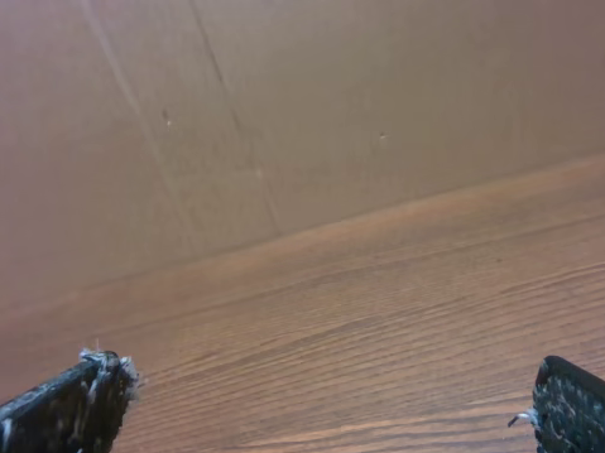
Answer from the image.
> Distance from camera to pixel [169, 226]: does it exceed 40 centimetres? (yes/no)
yes
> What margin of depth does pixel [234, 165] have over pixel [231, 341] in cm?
18 centimetres
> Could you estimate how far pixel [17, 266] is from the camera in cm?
75 centimetres
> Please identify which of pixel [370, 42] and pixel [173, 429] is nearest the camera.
pixel [173, 429]
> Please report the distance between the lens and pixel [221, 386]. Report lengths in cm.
39 centimetres
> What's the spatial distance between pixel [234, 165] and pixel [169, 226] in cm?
16 centimetres
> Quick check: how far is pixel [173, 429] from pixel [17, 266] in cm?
56 centimetres
